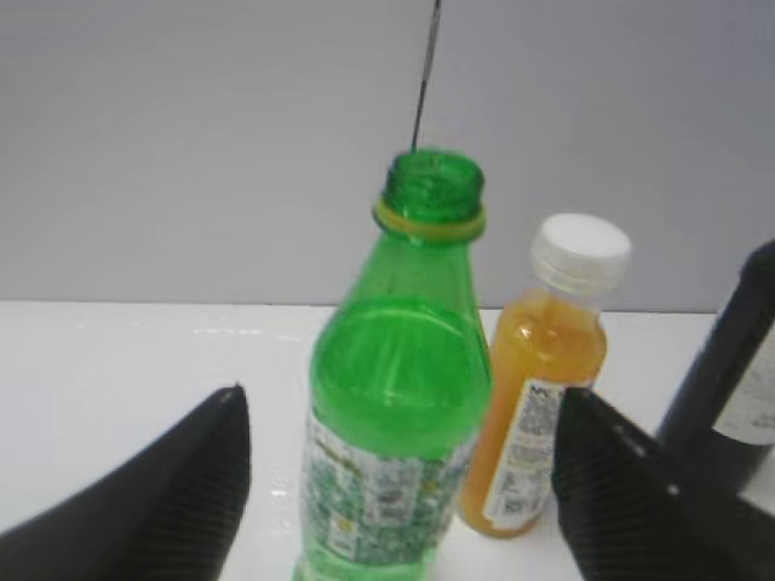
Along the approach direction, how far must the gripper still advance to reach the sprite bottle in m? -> 0.048
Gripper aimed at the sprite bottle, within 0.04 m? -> Yes
